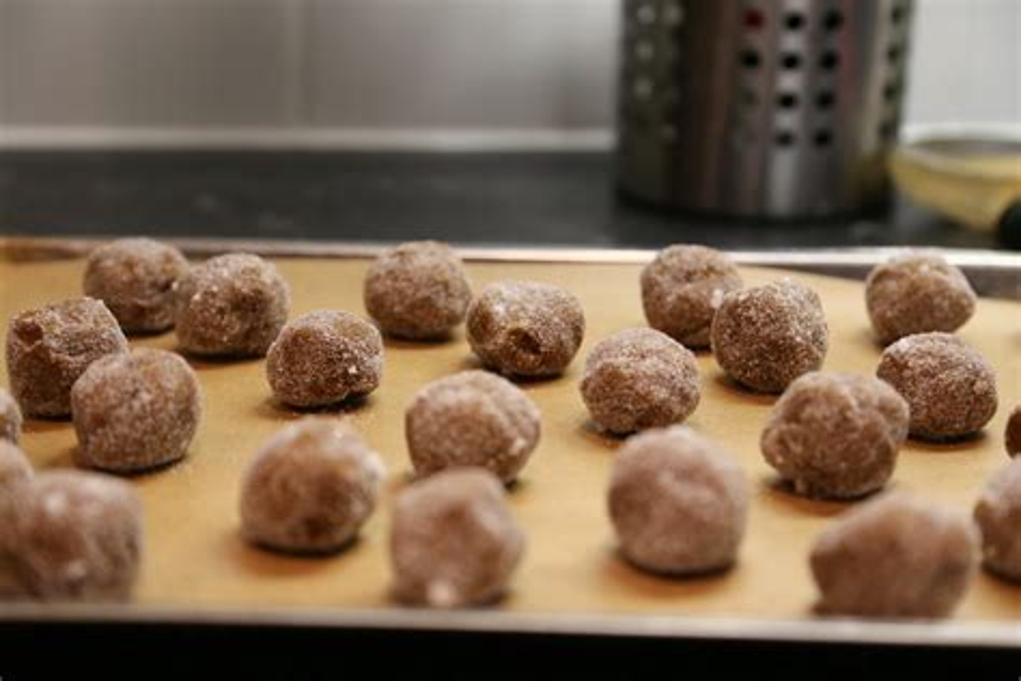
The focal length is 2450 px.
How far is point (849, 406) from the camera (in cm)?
57.4
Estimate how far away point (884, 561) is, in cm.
50.1
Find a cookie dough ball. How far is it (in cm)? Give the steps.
Pixel: (894, 559)
Endpoints: (813, 572), (976, 548)
Apparent size = √((976 − 813)² + (572 − 548)²) = 165 px
True size ≈ 3.4 cm
Distance from the camera = focal length × true size / apparent size = 2450 × 3.4 / 165 = 50.5 cm
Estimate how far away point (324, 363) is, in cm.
63.8
